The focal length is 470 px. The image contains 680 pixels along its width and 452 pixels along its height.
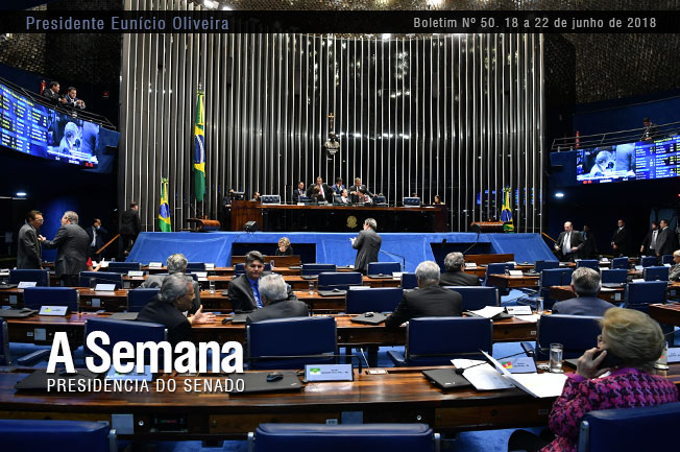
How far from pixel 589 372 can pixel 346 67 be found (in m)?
15.6

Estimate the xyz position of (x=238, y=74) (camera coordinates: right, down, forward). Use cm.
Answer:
(-325, -483, 1492)

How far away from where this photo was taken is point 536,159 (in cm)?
1502

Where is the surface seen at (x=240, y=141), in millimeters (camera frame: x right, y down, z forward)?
(-3175, -2693, 14898)

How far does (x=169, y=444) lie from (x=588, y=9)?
53.9ft

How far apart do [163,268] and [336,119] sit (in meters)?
10.5

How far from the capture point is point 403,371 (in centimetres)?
222

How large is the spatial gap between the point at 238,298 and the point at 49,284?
333cm

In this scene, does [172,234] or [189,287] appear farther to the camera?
[172,234]

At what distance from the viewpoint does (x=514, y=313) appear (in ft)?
11.8

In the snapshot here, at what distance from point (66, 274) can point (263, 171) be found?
31.2 feet

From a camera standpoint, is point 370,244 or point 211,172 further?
point 211,172

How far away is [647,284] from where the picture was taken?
4.70 meters

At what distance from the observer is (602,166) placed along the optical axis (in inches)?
512

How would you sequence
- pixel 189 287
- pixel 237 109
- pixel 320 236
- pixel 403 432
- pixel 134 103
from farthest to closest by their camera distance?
pixel 237 109 → pixel 134 103 → pixel 320 236 → pixel 189 287 → pixel 403 432

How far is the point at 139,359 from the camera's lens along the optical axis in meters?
2.18

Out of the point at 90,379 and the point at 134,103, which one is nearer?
the point at 90,379

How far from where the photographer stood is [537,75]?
15.2 metres

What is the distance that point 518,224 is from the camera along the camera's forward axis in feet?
49.0

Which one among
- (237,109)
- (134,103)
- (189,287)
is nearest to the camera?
(189,287)

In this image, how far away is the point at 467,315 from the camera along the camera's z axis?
3.42 m

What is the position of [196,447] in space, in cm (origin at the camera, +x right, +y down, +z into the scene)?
(-85, 131, 277)

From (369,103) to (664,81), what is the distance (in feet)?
29.7
